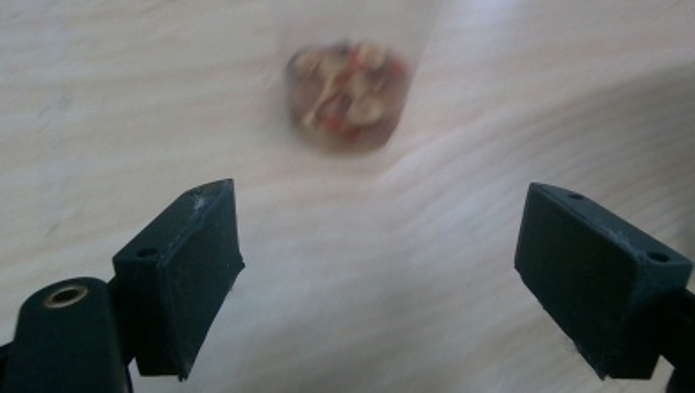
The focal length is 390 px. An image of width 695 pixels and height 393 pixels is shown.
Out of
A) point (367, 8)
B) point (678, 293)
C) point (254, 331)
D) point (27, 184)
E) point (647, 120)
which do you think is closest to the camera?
point (678, 293)

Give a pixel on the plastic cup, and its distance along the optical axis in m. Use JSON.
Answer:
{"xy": [349, 93], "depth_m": 0.157}

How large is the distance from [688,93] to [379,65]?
0.168 meters

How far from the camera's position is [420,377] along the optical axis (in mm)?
120

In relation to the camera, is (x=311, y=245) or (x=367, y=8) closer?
(x=311, y=245)

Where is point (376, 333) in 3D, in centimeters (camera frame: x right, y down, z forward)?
(0.9, 4.5, 12.7)

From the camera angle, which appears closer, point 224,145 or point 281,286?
point 281,286

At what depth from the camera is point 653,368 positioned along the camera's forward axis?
0.071 metres

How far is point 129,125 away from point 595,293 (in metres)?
0.177

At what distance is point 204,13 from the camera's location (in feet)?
0.705

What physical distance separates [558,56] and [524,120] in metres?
0.060

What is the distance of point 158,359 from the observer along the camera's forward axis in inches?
2.73

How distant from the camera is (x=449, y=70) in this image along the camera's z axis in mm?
200

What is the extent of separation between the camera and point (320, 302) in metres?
0.131

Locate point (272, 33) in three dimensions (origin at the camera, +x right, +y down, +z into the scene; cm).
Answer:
(-4.1, -8.9, 20.8)

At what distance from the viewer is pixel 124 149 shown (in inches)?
6.32

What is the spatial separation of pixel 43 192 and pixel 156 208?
45mm

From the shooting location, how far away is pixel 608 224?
3.00 inches
